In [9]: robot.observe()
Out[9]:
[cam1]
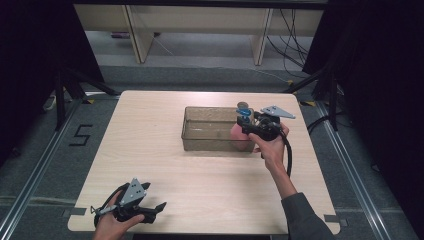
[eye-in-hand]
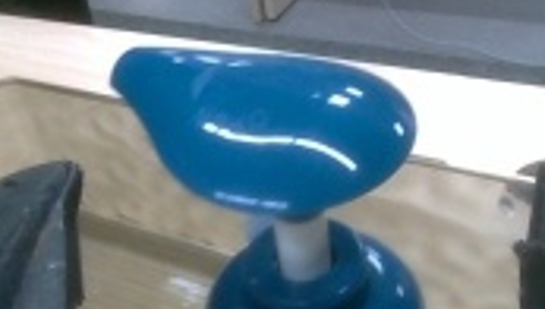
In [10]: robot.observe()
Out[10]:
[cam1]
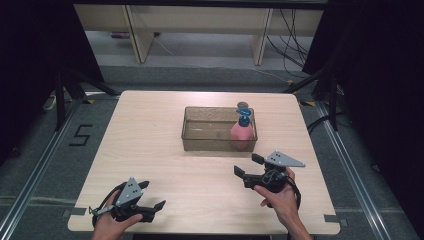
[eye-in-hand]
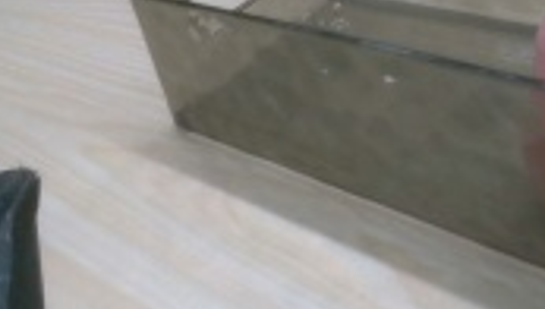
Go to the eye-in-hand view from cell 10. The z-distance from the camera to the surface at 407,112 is 9.0 inches.
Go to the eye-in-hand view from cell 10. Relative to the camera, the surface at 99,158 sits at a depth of 13.2 inches.
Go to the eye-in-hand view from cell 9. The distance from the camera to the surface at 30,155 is 12.7 inches.
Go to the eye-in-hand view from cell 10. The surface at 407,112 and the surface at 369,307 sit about 2.7 inches from each other.
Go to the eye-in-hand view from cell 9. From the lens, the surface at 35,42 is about 19.8 inches away.
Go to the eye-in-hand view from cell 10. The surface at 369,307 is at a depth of 9.4 inches.
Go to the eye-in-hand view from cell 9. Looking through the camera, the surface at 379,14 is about 69.6 inches away.
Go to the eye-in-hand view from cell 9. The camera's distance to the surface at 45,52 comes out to 19.2 inches.
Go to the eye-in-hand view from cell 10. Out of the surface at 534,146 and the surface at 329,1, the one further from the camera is the surface at 329,1.
